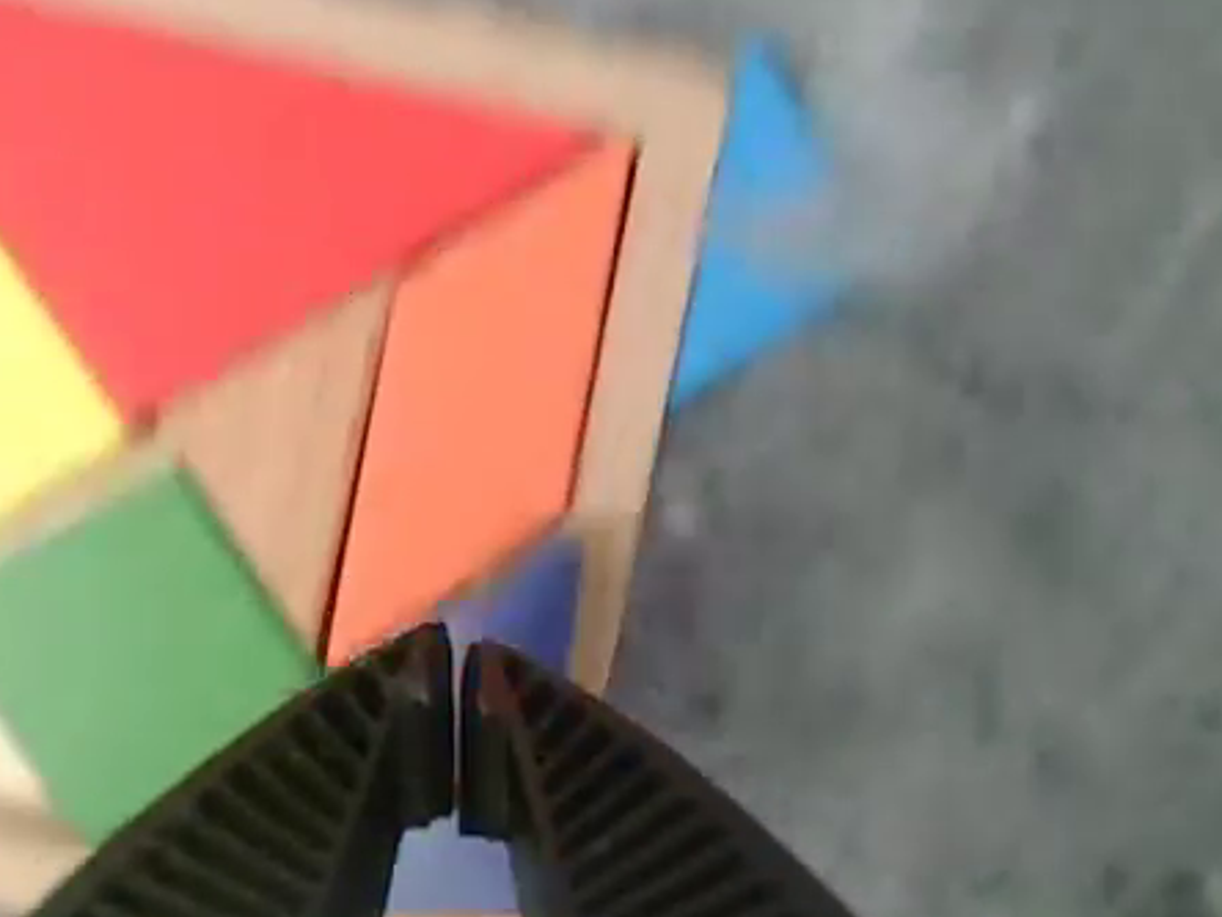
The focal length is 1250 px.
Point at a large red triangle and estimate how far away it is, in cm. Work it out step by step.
Position in the image: (185, 191)
Edges: (122, 408), (207, 44)
Apparent size = √((207 − 122)² + (408 − 44)²) = 374 px
True size ≈ 4.5 cm
Depth = focal length × true size ÷ apparent size = 1250 × 4.5 ÷ 374 = 15.0 cm
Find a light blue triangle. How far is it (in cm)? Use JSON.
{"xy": [755, 290], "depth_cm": 15.9}
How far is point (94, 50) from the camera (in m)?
0.15
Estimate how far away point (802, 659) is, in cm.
16.5
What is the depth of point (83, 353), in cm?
15.0
